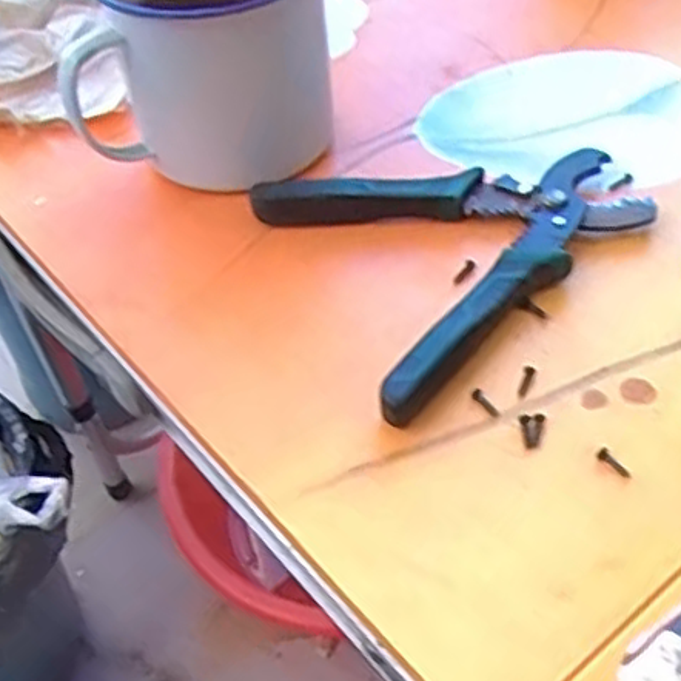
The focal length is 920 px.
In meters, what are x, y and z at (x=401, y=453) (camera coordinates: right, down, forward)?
(0.022, 0.041, 0.338)

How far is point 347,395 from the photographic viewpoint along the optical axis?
14.04 inches

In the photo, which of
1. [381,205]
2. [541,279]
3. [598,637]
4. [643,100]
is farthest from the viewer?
[643,100]

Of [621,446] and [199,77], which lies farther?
[199,77]

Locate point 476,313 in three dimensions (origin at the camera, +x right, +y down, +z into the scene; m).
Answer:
(0.053, -0.011, 0.359)

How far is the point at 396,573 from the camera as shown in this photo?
306 millimetres

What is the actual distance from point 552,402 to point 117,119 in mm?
269

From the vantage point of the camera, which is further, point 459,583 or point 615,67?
point 615,67

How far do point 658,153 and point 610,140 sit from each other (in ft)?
0.08

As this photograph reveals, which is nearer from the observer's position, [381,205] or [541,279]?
[541,279]

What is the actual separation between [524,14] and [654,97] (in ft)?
0.34

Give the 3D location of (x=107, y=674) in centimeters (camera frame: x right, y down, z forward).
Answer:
(-21.5, 30.8, 86.1)

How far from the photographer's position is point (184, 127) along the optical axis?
40.9 cm

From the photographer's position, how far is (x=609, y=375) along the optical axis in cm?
35.3

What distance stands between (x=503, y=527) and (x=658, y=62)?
29.9cm

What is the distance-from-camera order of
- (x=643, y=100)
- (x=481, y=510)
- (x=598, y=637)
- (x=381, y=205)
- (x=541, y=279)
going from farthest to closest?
1. (x=643, y=100)
2. (x=381, y=205)
3. (x=541, y=279)
4. (x=481, y=510)
5. (x=598, y=637)

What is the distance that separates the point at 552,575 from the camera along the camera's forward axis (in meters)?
0.30

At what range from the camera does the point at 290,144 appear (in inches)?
16.88

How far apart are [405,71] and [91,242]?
0.637 ft

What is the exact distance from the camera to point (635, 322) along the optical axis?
0.37 meters

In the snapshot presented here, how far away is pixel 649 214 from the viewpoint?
1.314ft

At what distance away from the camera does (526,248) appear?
1.264ft

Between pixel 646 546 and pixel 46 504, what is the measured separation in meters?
0.48
